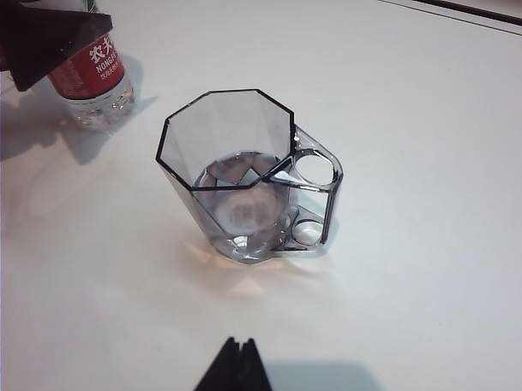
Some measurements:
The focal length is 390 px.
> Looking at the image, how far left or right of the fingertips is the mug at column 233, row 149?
Left: 2.7 centimetres
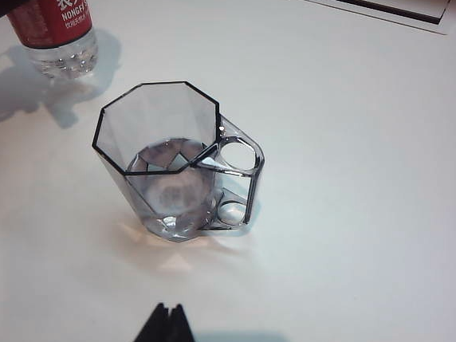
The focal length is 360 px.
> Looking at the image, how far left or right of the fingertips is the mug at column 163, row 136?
Left: 2.7 centimetres
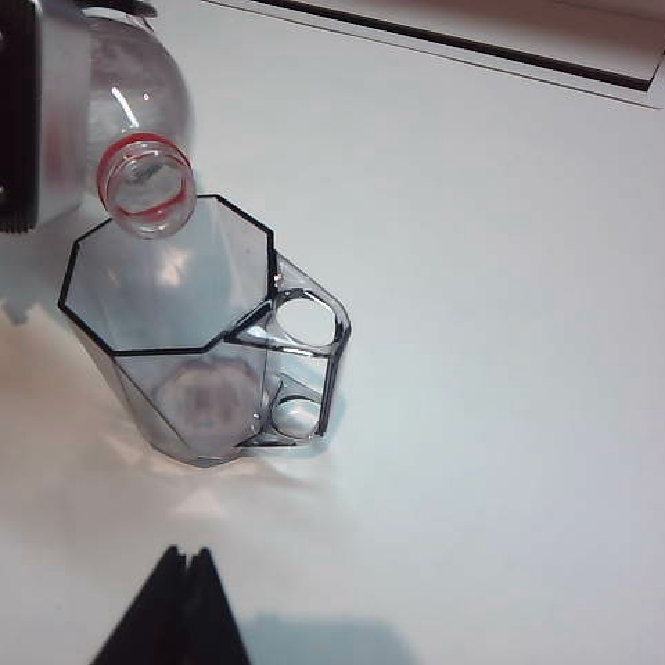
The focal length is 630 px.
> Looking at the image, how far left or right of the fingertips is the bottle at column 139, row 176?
Left: 3.3 centimetres
